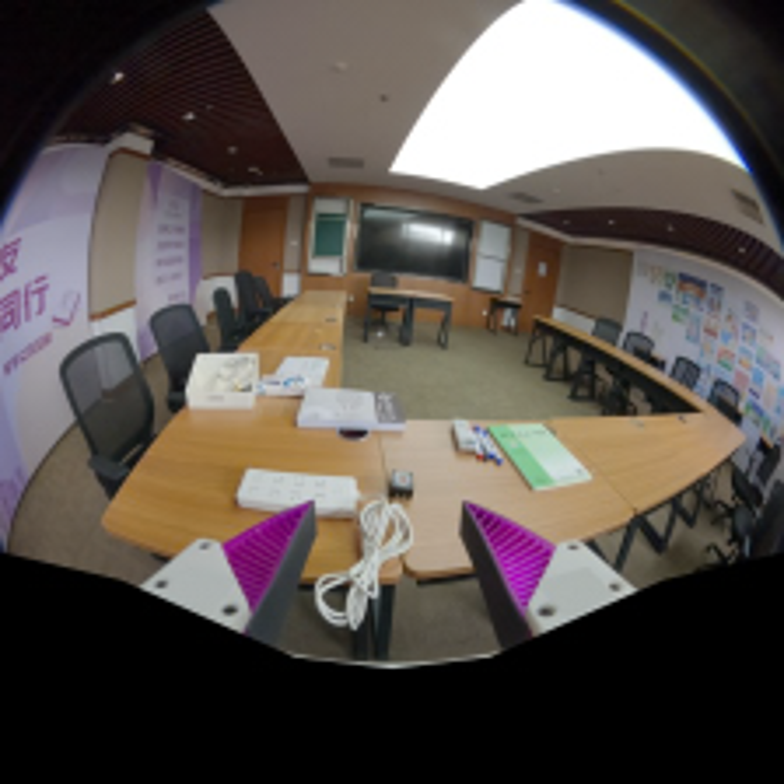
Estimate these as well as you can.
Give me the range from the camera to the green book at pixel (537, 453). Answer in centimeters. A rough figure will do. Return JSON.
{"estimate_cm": 75}

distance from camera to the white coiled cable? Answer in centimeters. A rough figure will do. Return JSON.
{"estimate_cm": 49}

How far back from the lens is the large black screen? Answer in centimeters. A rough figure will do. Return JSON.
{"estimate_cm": 529}

